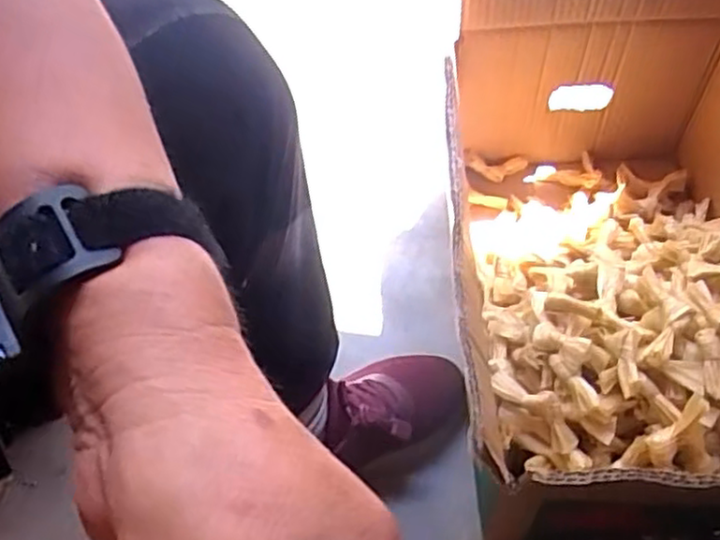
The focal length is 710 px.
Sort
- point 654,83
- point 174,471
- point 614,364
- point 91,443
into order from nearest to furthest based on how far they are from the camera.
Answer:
point 174,471 → point 91,443 → point 614,364 → point 654,83

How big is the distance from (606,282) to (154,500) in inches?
17.82

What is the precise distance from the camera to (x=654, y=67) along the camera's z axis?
27.75 inches

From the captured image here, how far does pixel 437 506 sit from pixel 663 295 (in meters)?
0.28

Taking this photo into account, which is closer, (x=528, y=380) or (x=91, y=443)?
(x=91, y=443)

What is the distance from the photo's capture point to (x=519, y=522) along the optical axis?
1.694 ft

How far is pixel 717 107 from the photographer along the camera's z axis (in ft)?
2.31

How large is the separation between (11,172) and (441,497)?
0.52 meters

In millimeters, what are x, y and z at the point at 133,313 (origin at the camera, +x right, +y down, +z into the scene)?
(-59, 11, 195)

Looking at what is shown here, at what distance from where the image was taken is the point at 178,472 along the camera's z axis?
16.7 cm

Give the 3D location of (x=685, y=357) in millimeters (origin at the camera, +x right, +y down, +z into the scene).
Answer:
(242, 64, 508)

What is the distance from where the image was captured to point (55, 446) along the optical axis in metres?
0.71

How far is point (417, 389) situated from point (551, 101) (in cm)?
34.0

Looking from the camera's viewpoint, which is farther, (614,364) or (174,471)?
(614,364)

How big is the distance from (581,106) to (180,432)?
68.4 centimetres

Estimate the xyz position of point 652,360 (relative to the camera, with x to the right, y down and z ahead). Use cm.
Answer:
(20.9, 6.5, 49.1)

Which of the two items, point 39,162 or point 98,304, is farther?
point 39,162

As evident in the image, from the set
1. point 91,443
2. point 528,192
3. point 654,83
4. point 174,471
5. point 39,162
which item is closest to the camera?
point 174,471

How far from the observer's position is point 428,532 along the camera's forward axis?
2.093 feet

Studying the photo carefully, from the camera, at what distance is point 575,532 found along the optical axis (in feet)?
1.75

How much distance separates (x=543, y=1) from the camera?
640mm

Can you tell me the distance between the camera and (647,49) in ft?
2.25

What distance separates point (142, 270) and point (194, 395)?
0.137ft
